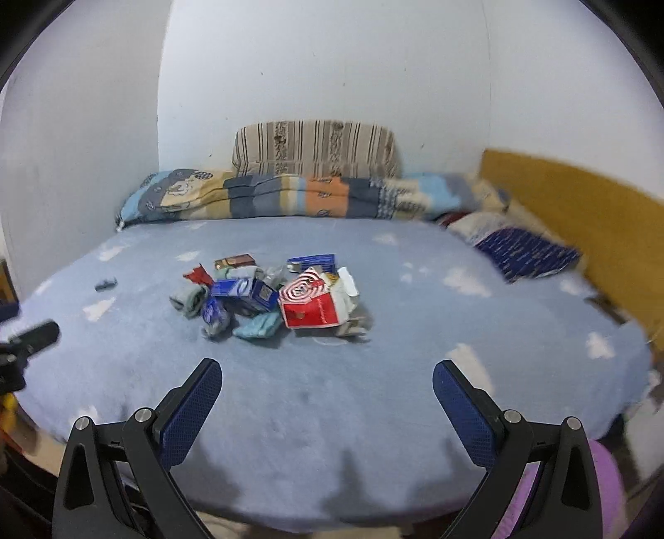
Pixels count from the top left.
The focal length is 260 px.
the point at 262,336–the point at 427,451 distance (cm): 26.0
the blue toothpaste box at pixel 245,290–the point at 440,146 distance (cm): 136.3
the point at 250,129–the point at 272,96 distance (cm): 24.4
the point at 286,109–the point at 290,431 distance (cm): 136.1
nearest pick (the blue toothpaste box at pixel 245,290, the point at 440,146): blue toothpaste box at pixel 245,290
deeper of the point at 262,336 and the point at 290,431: point at 262,336
